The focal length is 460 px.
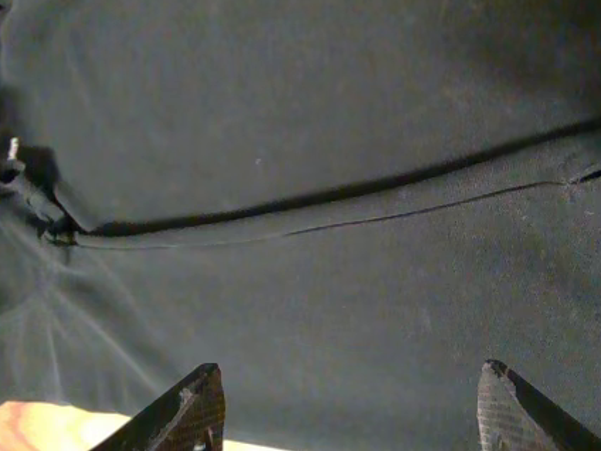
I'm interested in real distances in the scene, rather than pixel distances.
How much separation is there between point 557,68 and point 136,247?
0.851 ft

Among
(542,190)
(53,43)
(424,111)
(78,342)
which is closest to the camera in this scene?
(542,190)

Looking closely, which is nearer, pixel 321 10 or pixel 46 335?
pixel 321 10

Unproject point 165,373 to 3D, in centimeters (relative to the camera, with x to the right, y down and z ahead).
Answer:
(-9.0, 9.9, 31.7)

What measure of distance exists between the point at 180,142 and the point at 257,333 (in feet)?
0.38

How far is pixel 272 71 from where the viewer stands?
227mm

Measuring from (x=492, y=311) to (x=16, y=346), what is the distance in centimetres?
42.5

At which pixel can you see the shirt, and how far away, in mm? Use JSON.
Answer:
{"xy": [367, 105], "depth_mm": 201}

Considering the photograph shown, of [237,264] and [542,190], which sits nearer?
[542,190]

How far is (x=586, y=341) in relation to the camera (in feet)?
0.54

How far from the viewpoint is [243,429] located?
0.28m

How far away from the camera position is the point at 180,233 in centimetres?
28.2

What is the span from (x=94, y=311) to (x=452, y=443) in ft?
0.88

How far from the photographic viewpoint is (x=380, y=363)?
8.60 inches

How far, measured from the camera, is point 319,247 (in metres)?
0.23

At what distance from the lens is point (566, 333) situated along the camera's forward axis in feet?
0.55

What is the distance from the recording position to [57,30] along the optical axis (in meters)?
0.32

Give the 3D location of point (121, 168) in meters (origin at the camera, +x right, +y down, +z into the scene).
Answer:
(-0.113, -0.036, 0.305)
